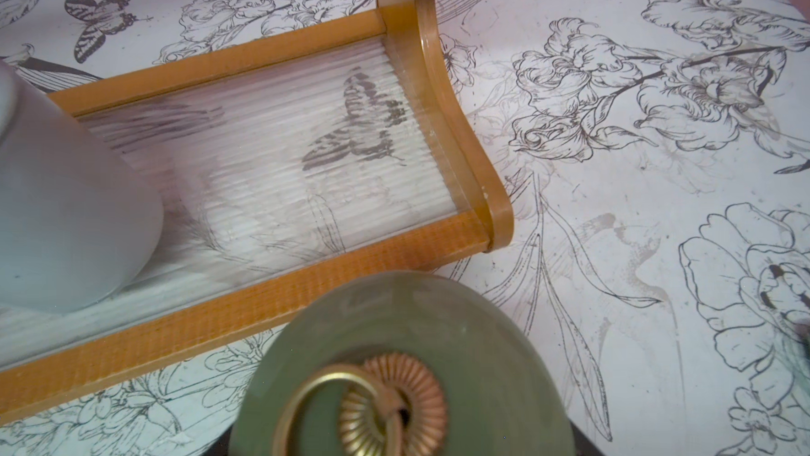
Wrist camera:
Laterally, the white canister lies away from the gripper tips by 13.0 cm to the left.
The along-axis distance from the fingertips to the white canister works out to 4.6 cm.
